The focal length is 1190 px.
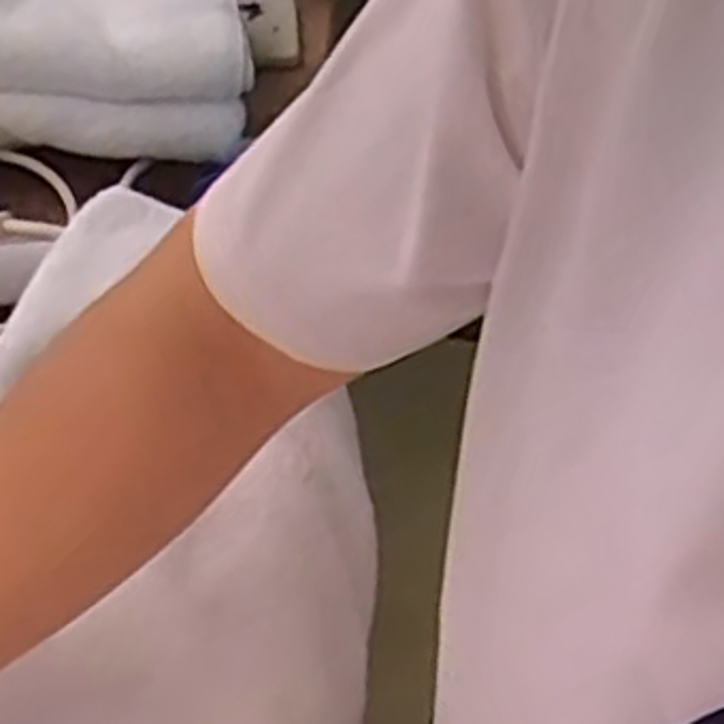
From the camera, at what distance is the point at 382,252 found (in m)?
0.35

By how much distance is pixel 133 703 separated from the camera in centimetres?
48.5

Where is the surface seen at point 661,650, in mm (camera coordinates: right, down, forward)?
(73, 71, 301)

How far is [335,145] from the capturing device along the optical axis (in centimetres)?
35.8

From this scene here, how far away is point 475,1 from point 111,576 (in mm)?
236

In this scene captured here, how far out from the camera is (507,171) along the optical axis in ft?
1.09

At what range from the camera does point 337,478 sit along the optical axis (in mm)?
611

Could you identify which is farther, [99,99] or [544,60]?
[99,99]

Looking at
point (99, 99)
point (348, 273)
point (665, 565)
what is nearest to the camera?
point (665, 565)

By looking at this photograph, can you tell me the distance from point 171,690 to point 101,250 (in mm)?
243

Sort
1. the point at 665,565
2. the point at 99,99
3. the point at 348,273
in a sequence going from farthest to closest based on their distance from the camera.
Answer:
the point at 99,99
the point at 348,273
the point at 665,565

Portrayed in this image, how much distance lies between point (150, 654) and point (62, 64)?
1.163ft

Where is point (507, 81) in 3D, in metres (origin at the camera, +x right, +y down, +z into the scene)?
(0.038, -0.074, 0.325)

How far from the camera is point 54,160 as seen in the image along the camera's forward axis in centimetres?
70.6

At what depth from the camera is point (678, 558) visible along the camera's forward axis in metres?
0.29

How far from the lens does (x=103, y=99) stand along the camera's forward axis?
68.7 cm

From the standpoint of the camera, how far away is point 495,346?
373 mm

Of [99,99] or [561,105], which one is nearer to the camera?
[561,105]

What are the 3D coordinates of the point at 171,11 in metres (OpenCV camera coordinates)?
(-0.118, -0.216, 0.740)

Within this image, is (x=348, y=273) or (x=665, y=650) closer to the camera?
(x=665, y=650)

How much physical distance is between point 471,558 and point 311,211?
140mm

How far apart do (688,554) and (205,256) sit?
18.4cm

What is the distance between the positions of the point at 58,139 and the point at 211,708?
362 millimetres
